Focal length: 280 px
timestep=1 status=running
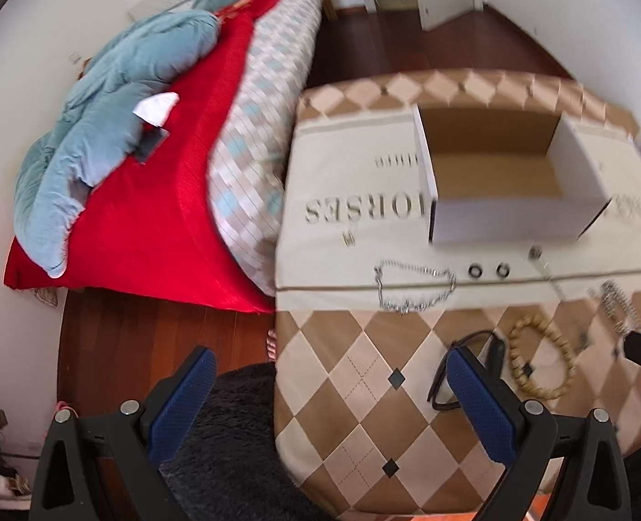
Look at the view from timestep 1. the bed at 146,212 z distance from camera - 368 mm
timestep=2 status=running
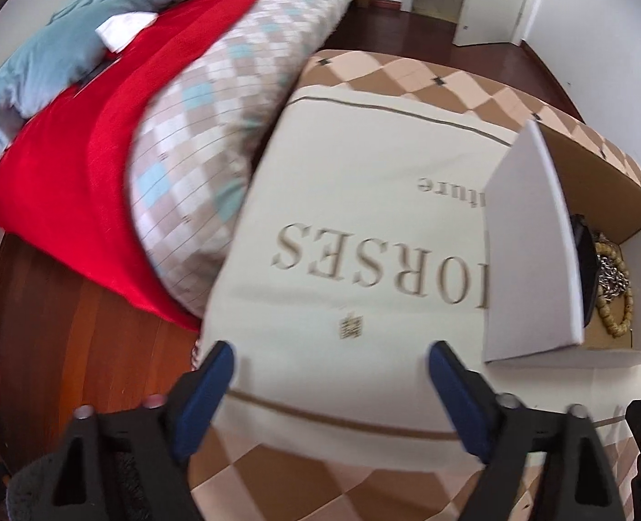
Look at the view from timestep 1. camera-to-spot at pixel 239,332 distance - 786 mm
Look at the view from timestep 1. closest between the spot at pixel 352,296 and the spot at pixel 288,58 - the spot at pixel 352,296
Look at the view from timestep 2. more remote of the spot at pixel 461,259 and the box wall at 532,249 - the spot at pixel 461,259
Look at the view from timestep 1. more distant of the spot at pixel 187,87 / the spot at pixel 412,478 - the spot at pixel 187,87
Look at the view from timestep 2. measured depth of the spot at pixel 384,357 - 135 mm
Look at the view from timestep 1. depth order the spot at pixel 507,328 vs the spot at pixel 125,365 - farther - the spot at pixel 125,365
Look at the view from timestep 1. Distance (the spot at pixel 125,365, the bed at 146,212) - 887 mm
